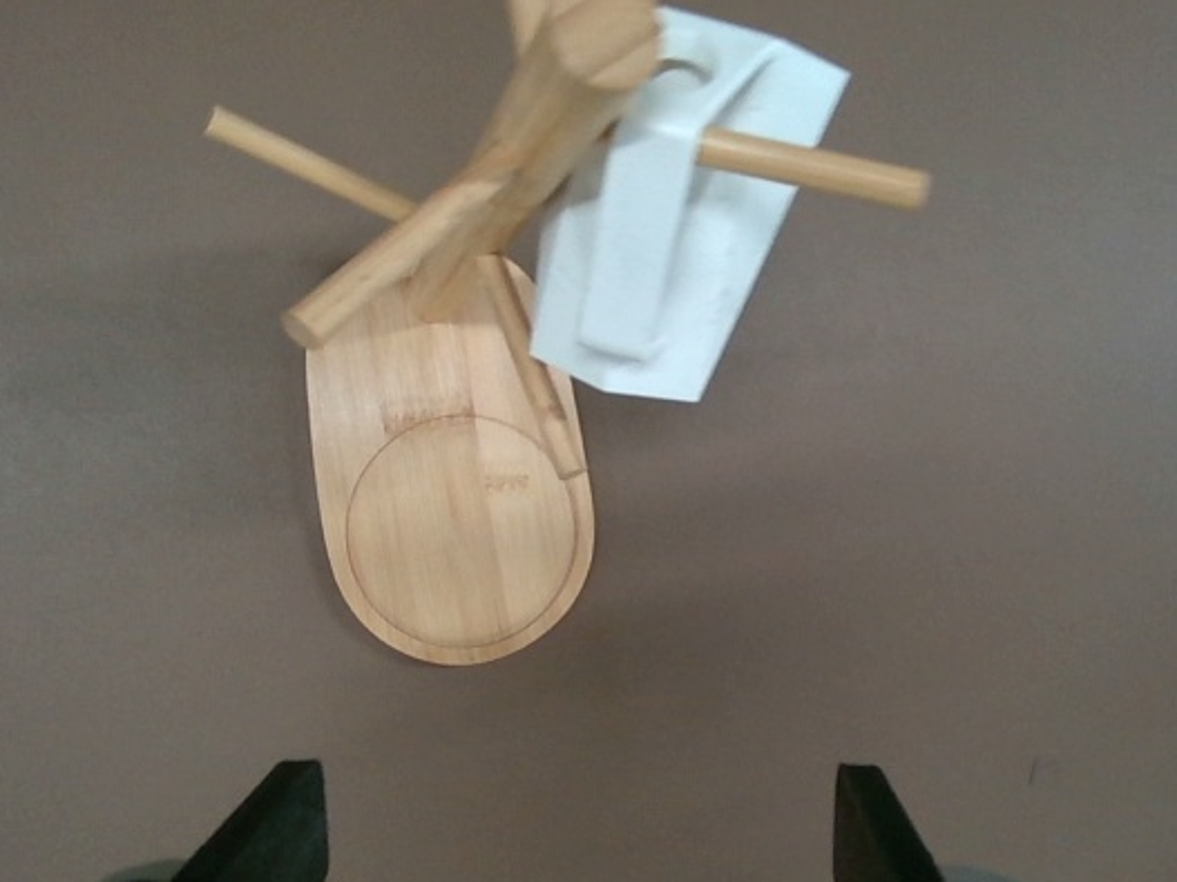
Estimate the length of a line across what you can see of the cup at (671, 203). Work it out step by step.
Physical size ≈ 10.5 cm
Endpoints: (588, 385), (752, 30)
Size in pixels = √((752 − 588)² + (385 − 30)²) = 391 px
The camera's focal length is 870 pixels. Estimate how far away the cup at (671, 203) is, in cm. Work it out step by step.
Depth = focal length × physical size ÷ size in pixels = 870 × 10.5 ÷ 391 = 23.4 cm
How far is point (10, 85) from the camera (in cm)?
38.6
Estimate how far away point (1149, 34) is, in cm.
61.6
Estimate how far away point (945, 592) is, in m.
0.562
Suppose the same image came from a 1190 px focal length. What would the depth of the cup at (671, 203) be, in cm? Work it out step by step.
Depth = focal length × physical size ÷ size in pixels = 1190 × 10.5 ÷ 391 = 32.0 cm
